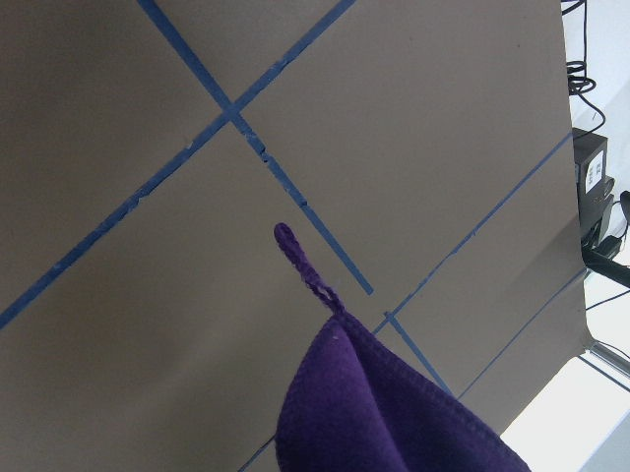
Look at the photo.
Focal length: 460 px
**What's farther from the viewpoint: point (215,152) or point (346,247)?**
Point (346,247).

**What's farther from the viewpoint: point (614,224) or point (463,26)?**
Point (614,224).

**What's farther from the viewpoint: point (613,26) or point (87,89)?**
Point (613,26).

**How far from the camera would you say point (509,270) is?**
Approximately 80.6 centimetres.

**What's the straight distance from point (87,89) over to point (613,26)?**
Approximately 89.0 centimetres.

